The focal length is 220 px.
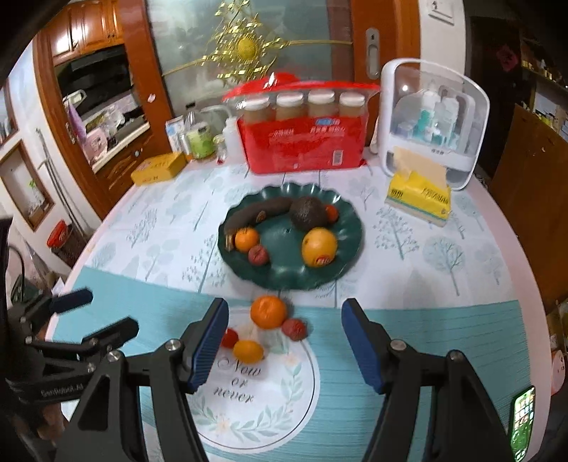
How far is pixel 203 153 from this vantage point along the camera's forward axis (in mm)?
579

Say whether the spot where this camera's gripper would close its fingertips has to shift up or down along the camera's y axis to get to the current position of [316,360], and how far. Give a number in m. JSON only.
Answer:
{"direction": "down", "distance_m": 0.106}

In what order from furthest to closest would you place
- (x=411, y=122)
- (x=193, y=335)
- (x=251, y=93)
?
(x=411, y=122) > (x=251, y=93) > (x=193, y=335)

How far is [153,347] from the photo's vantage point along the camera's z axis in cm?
25.7

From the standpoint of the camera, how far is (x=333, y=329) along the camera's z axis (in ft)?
0.85

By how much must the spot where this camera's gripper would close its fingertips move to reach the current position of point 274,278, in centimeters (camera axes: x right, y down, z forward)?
(-1.6, 1.2, 18.0)

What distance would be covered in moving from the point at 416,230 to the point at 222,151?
0.55m

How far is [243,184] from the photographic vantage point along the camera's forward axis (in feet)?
1.62

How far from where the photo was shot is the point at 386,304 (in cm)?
27.2

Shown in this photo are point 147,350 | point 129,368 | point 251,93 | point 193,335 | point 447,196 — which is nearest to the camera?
point 129,368

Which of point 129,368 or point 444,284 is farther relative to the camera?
point 444,284

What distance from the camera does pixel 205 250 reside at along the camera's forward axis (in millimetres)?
371

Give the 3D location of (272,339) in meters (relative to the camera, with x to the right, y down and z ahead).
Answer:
(-0.016, 0.122, 0.260)

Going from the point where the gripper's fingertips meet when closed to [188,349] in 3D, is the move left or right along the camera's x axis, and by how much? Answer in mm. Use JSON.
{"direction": "left", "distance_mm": 38}

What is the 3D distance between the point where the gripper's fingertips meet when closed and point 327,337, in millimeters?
159

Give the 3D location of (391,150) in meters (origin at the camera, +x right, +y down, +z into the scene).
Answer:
(0.231, -0.205, 0.400)

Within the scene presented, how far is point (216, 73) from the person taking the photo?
19.08 inches

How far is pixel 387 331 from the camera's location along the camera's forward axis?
0.25m

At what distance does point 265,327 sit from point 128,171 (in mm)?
1610

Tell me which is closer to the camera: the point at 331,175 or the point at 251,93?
the point at 251,93

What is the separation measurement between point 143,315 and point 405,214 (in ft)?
1.69

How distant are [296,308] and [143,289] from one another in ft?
0.91

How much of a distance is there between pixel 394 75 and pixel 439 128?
0.514 feet

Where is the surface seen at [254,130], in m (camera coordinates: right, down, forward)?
(-0.062, -0.235, 0.401)

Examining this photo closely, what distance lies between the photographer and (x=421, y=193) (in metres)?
0.34

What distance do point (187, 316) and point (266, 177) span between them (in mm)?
355

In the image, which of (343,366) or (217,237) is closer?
(343,366)
